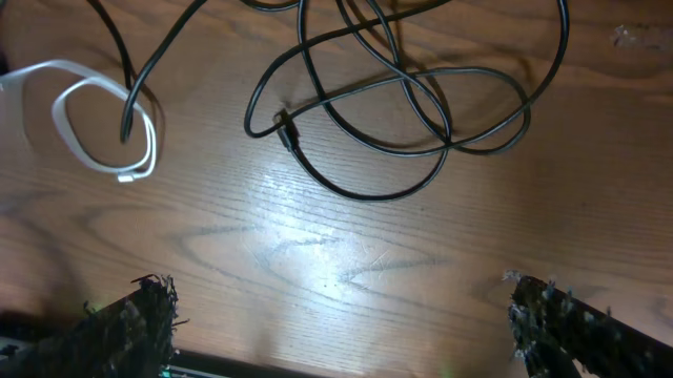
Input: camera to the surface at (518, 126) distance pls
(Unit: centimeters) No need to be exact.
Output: 30 centimeters
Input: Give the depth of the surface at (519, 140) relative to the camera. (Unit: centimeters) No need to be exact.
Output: 30 centimeters
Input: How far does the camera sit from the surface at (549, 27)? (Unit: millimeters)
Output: 268 millimeters
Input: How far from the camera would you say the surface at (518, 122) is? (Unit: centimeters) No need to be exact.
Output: 30 centimeters
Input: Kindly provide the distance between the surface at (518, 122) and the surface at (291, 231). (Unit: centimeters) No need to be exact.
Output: 24 centimeters
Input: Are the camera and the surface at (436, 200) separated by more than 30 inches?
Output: no
